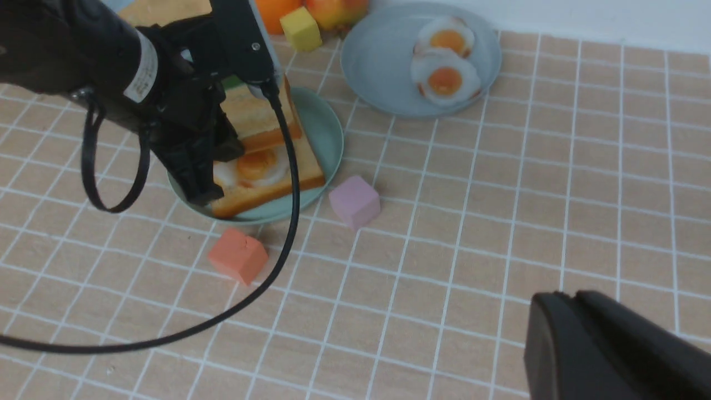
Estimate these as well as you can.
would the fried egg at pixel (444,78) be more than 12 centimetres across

no

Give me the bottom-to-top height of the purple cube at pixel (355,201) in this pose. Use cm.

3.5

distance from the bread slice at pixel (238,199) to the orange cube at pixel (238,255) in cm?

7.1

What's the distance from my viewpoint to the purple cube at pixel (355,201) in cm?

47.3

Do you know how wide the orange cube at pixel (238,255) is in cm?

4.8

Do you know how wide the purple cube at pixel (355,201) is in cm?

4.3

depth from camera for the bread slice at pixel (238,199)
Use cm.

49.9

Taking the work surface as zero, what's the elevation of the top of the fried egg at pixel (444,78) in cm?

1.8

